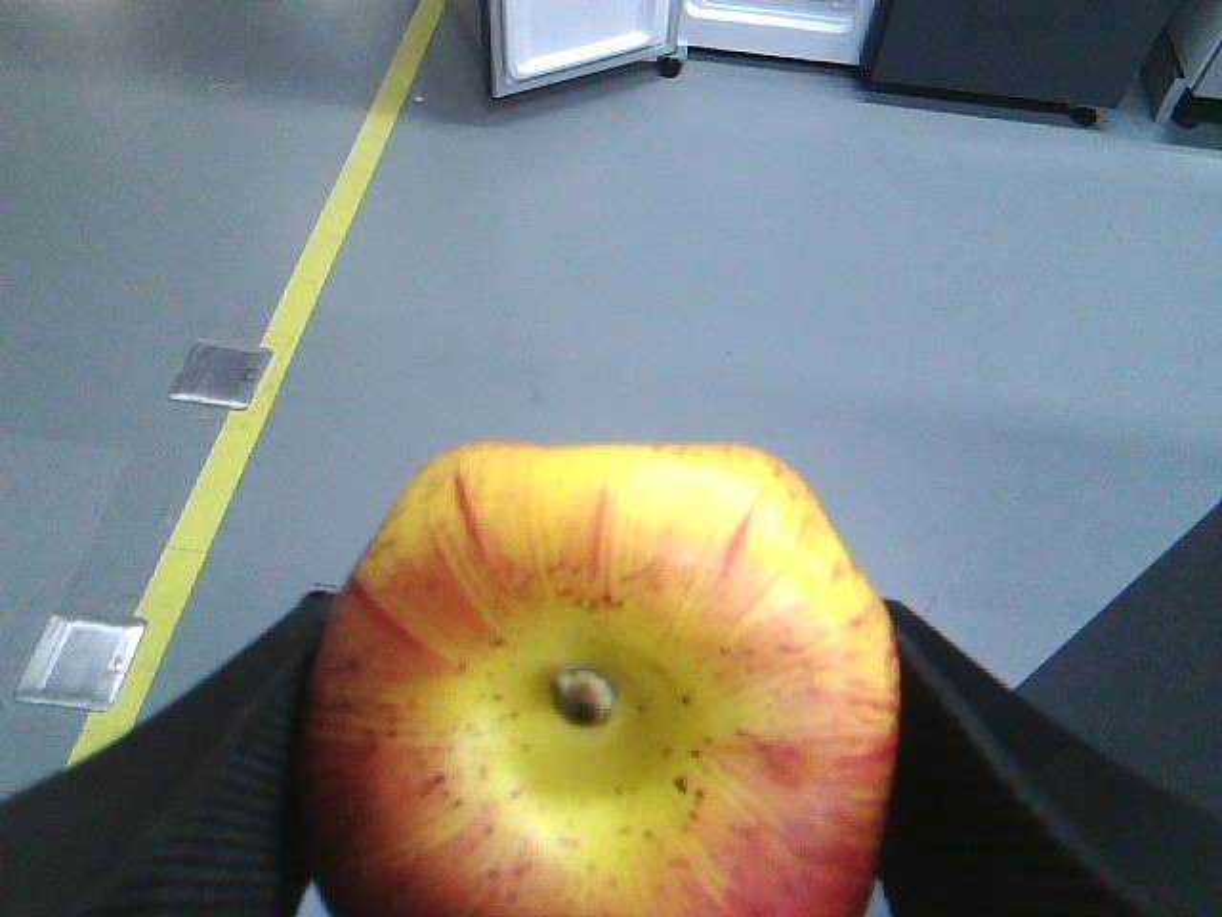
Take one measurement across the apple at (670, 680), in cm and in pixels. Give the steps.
Real size ≈ 6.3 cm
Edge pixels: (312, 680), (896, 680)
Size in pixels = 896 − 312 = 584 px
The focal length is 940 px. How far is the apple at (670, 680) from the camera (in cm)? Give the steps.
Depth = focal length × real size / size in pixels = 940 × 6.3 / 584 = 10.1 cm
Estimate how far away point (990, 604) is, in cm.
122.3
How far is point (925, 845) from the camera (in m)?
0.099
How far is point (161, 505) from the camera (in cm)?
126.1
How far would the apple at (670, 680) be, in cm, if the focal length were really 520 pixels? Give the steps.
Depth = focal length × real size / size in pixels = 520 × 6.3 / 584 = 5.6 cm
